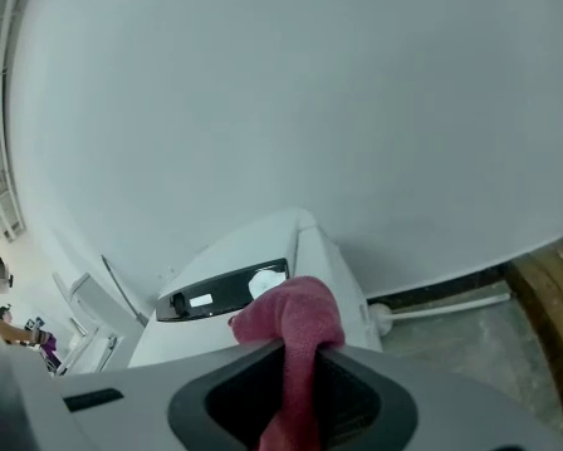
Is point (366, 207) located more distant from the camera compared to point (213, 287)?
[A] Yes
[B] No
[A] Yes
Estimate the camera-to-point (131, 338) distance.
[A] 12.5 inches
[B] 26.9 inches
[B] 26.9 inches
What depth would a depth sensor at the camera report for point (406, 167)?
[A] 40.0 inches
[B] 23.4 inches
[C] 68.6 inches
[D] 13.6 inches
[D] 13.6 inches
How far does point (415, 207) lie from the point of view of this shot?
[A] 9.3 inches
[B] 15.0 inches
[B] 15.0 inches
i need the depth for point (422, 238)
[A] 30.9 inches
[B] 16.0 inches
[B] 16.0 inches
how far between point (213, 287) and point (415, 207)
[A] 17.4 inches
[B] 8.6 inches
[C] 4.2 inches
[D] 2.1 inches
[A] 17.4 inches
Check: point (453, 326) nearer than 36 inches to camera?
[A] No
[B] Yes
[B] Yes
